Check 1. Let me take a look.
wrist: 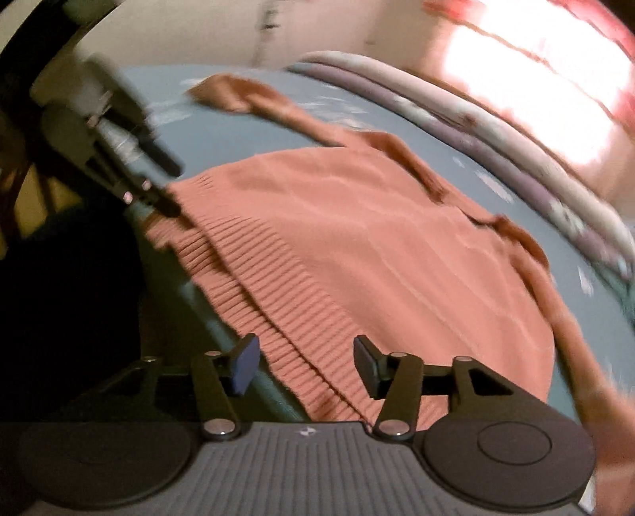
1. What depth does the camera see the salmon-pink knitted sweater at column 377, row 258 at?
30.0 cm
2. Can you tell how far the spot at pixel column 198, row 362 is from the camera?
9.1 cm
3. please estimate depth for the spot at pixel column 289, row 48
163.9 cm
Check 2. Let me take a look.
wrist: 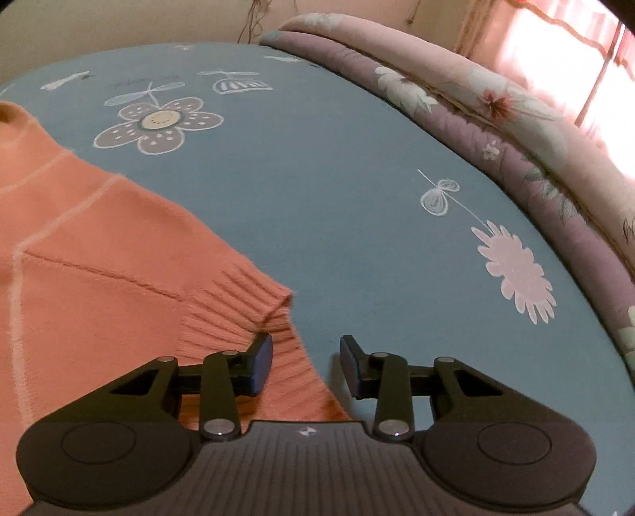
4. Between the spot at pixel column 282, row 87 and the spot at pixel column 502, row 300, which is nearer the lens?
the spot at pixel column 502, row 300
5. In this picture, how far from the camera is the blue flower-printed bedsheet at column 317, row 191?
26.5 cm
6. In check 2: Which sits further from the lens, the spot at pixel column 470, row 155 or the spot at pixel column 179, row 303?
the spot at pixel column 470, row 155
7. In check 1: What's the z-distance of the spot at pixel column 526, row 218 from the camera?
64.6 cm
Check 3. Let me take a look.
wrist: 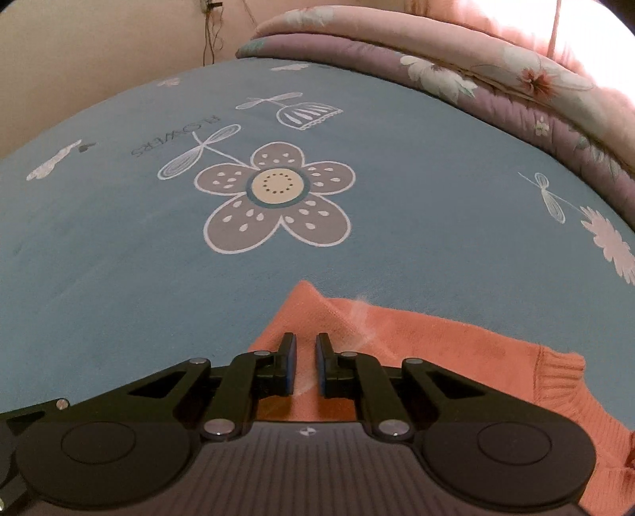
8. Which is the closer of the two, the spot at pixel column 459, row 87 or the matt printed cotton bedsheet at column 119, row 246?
the matt printed cotton bedsheet at column 119, row 246
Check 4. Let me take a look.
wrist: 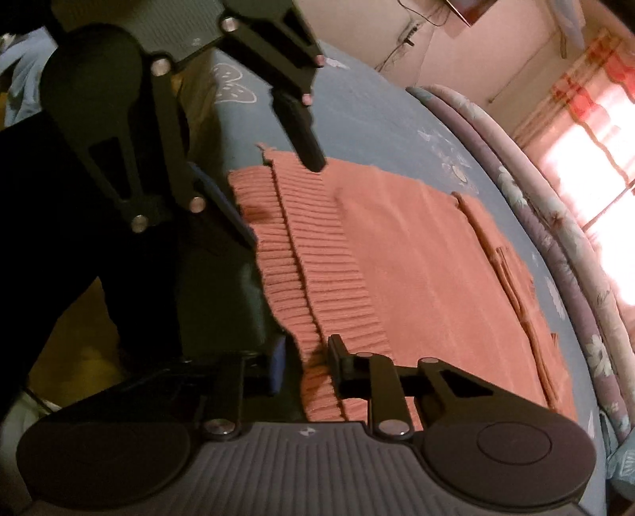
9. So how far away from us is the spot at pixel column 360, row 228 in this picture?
24.4 cm
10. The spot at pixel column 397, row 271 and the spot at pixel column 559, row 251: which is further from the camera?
the spot at pixel column 559, row 251
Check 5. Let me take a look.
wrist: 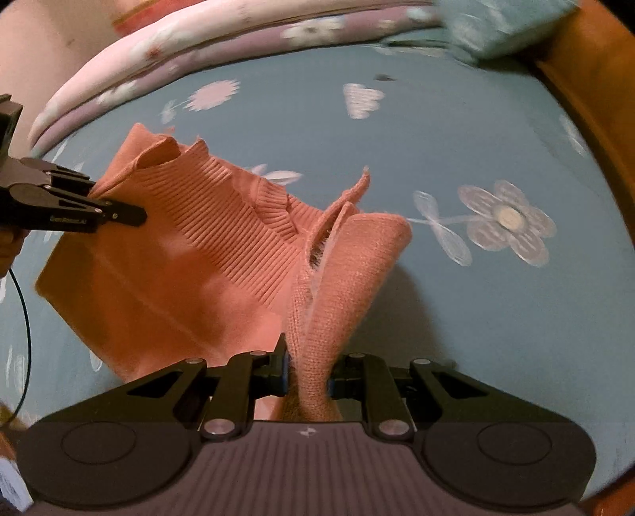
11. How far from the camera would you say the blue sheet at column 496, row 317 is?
29.2 cm
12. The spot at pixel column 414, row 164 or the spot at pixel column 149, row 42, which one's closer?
the spot at pixel column 414, row 164
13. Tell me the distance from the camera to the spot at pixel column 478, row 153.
38.9 cm
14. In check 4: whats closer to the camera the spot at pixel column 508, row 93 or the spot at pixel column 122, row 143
the spot at pixel column 122, row 143
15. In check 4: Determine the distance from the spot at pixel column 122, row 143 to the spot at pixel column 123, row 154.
0.4 cm
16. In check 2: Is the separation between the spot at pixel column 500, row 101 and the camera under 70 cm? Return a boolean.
true
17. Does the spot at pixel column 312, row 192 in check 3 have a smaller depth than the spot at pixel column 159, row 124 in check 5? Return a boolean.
true
